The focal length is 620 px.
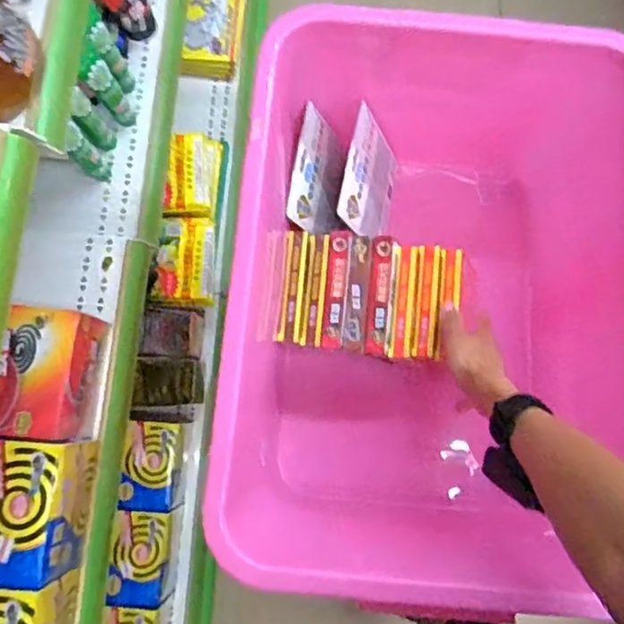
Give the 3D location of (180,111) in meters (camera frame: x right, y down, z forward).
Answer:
(-0.262, -0.403, 1.245)

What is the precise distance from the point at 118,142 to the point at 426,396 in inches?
21.59

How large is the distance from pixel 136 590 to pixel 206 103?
88.3 centimetres

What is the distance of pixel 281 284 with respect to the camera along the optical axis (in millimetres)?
727

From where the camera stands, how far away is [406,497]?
0.869m

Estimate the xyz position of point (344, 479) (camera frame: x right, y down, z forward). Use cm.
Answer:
(4.5, 22.3, 85.5)

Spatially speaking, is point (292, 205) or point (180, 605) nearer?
point (292, 205)

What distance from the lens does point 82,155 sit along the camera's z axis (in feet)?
2.531

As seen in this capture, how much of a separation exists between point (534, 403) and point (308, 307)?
0.903 ft

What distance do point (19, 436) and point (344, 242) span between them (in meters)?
0.394

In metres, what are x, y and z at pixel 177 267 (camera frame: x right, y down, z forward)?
(-0.232, -0.080, 1.096)

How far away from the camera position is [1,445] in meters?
0.648

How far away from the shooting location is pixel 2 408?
65.2cm

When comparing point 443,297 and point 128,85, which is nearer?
point 443,297

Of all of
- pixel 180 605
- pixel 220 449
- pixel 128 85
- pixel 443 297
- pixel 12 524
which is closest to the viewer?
pixel 220 449

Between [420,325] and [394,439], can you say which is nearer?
[420,325]

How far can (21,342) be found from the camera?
669mm

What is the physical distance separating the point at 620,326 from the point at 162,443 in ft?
2.378

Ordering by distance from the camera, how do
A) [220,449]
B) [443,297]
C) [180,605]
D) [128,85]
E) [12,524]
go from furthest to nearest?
1. [180,605]
2. [128,85]
3. [443,297]
4. [12,524]
5. [220,449]

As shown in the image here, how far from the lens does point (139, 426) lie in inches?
40.84

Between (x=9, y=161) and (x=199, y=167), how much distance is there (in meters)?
0.685

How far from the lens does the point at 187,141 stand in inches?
44.80

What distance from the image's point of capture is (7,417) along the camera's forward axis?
2.138 feet
